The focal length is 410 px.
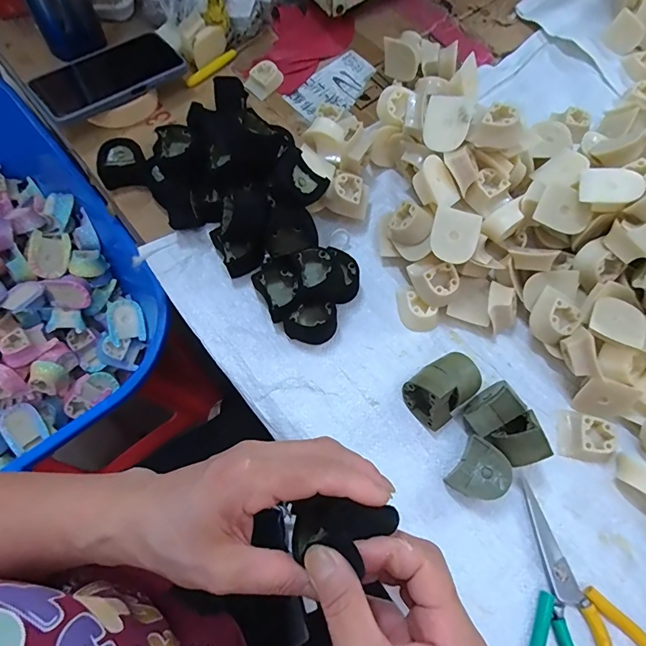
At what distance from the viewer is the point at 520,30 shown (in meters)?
0.556

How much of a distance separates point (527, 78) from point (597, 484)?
0.486 m

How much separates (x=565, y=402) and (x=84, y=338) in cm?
56.1

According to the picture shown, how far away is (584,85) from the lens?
53.3cm

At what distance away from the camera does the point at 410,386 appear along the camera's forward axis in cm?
36.0

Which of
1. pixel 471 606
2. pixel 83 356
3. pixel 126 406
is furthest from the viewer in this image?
pixel 126 406

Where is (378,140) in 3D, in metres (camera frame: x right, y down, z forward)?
(0.060, -0.197, 0.448)

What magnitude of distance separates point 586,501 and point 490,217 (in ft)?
0.876

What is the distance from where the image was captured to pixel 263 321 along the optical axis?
1.336ft

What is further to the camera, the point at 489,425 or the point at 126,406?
the point at 126,406

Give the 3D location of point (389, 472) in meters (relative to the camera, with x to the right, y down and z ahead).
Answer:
(0.058, 0.129, 0.358)

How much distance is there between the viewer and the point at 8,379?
1.624 ft

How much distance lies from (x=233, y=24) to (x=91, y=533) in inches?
22.70

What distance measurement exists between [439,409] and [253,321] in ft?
0.626

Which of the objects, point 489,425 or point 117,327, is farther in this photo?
point 117,327

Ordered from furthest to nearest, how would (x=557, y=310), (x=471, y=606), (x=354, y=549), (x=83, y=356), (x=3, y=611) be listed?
(x=83, y=356), (x=557, y=310), (x=471, y=606), (x=354, y=549), (x=3, y=611)

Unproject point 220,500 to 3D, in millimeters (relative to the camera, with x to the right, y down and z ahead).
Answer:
(-52, 90, 210)

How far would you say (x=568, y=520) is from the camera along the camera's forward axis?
34.9cm

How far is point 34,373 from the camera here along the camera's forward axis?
494mm

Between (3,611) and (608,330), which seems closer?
(3,611)

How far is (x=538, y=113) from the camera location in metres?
0.521

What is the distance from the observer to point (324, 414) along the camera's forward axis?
37.5 cm

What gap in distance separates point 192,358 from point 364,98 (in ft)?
1.938
